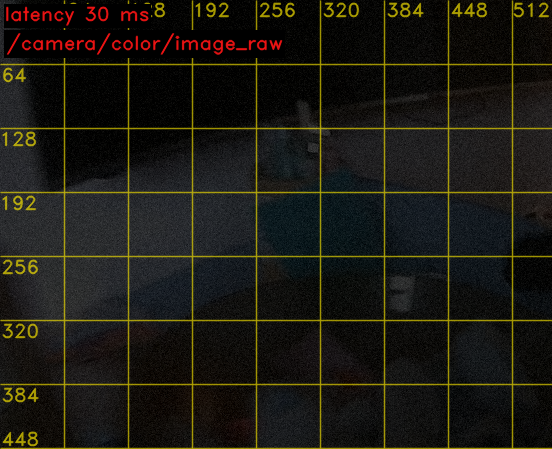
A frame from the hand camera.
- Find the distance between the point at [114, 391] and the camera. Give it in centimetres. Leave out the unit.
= 26.7
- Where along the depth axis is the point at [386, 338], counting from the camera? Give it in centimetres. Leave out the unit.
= 37.3
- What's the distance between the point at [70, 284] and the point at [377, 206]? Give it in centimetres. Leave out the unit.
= 34.9
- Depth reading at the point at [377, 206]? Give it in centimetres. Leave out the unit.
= 59.1
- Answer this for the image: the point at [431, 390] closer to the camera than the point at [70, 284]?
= yep
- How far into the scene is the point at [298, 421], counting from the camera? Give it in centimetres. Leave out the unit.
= 25.9
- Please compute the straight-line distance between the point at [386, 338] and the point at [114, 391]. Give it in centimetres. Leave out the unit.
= 20.1
